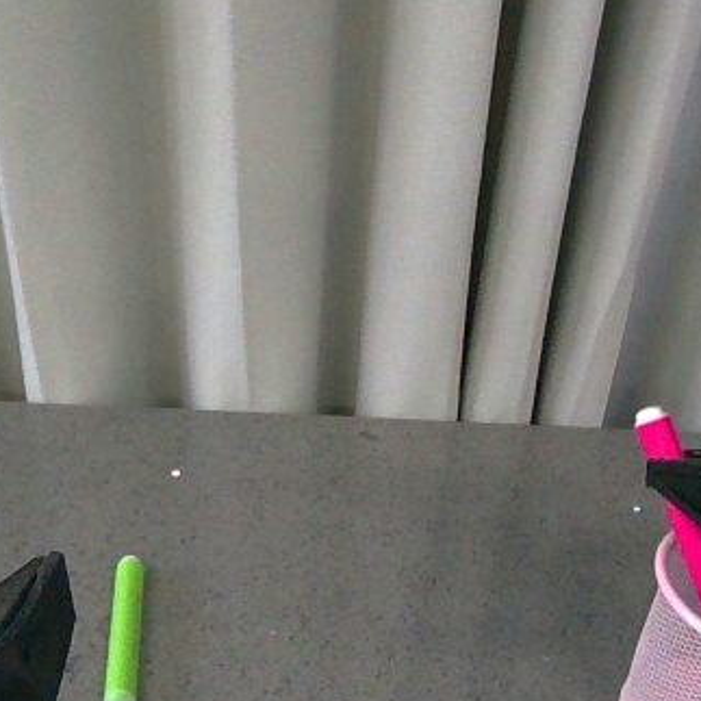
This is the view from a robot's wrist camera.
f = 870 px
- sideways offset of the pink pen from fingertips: 4.8 inches right
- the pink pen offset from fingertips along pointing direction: 8.9 inches
